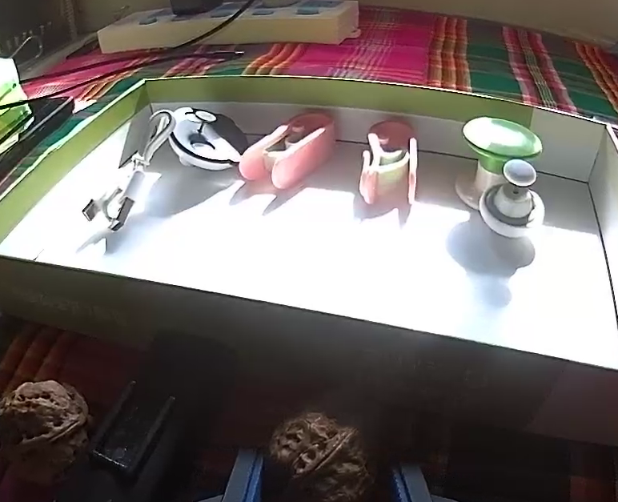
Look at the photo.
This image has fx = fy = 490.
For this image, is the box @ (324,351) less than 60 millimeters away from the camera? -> no
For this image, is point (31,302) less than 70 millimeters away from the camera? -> no
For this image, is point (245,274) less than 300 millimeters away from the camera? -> yes
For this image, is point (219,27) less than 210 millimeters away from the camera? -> no
